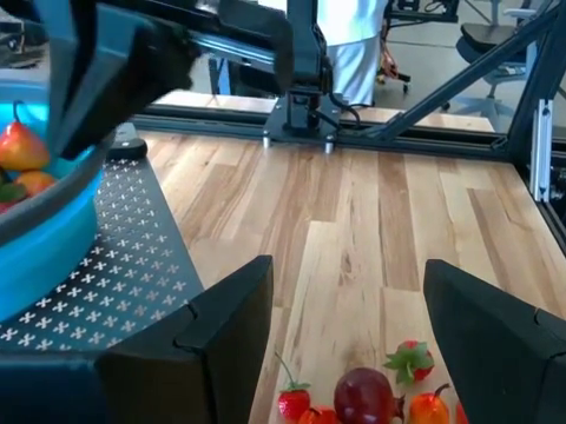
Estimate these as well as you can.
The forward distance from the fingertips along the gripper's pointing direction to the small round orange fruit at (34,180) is sixteen centimetres.
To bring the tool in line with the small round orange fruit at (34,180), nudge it left.
